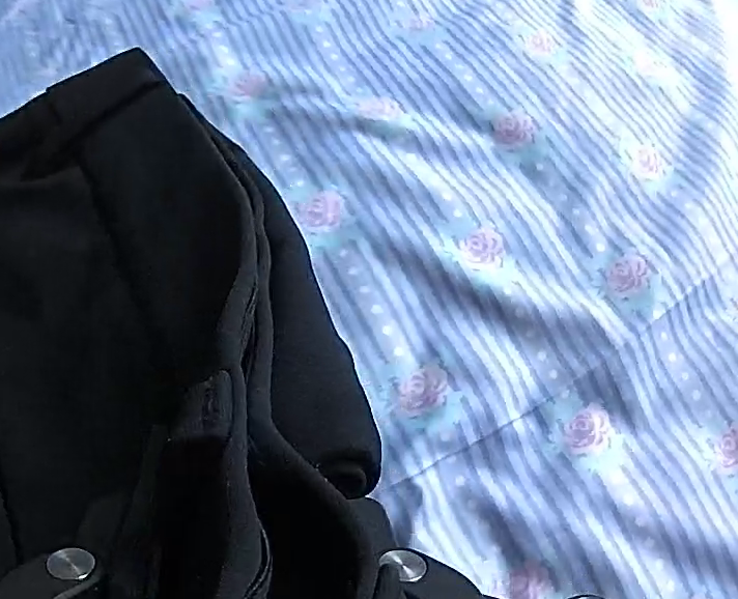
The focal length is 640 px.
1. Which one is deeper in the image, the surface at (10,76) or the surface at (446,253)?
The surface at (10,76).
2. For this image, determine the depth of the surface at (0,45).
Approx. 32.4 cm.
3. Estimate how far the bed at (534,75) lies from the surface at (615,586) in the physical scene.
Approx. 23.5 cm.
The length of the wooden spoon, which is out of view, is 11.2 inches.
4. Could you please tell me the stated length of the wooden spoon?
11.2 inches
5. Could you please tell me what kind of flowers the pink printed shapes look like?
Roses
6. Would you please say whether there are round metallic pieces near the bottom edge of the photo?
Yes, there are round metallic pieces near the bottom edge.
7. Depth ordering question: the surface at (3,168) in front of the bed at (534,75) relative to the camera? (yes/no)
Yes.
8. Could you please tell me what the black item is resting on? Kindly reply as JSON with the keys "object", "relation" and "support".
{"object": "black item", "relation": "on", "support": "patterned fabric"}
